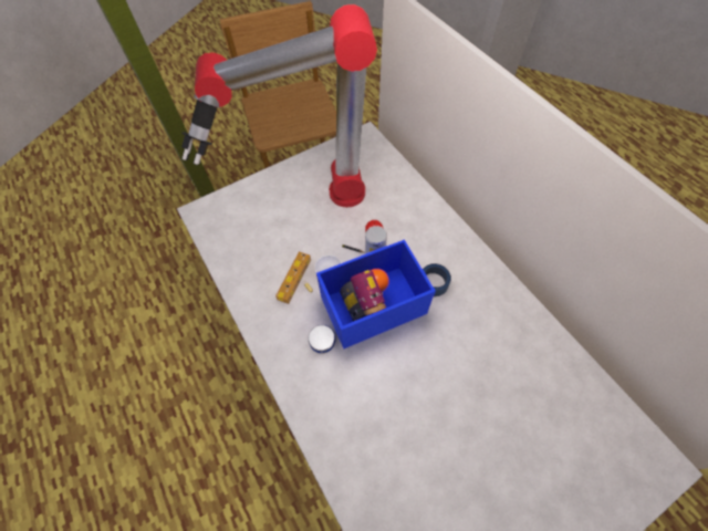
2 meters — is the jar at 368,292 closer than that to the camera? Write 1 for yes and 0 for no.

1

Depth reading at pixel 293,63?

~1.13 meters

the depth at the can at 375,239?

~1.38 meters

